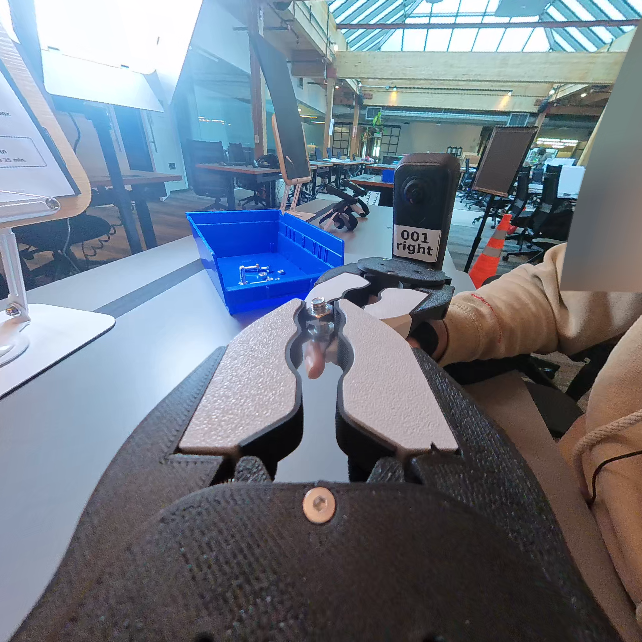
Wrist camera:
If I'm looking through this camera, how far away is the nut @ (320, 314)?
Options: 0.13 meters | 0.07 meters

0.13 meters

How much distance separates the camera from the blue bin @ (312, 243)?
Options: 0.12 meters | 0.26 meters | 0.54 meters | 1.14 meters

0.54 meters

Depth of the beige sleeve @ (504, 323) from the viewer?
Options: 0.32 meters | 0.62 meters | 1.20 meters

0.32 meters

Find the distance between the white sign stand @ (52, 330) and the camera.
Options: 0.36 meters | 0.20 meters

0.36 meters

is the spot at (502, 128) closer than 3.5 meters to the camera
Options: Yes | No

Yes

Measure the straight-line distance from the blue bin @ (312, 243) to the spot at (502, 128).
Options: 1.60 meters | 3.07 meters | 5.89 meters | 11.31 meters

1.60 meters

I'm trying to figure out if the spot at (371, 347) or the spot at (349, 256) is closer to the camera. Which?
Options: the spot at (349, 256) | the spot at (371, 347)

the spot at (371, 347)

